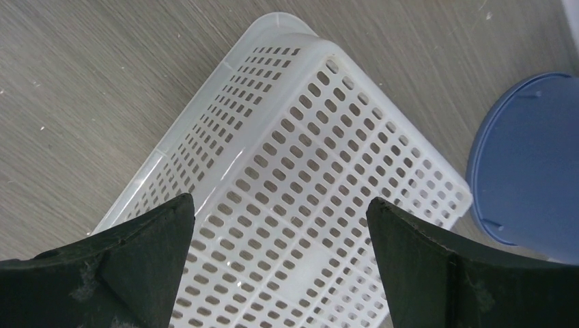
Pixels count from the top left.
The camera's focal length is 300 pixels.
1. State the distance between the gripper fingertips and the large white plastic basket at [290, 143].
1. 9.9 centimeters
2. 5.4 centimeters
2.
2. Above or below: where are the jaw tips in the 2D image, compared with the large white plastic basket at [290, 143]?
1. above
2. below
2.
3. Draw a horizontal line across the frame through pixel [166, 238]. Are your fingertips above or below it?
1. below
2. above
2.
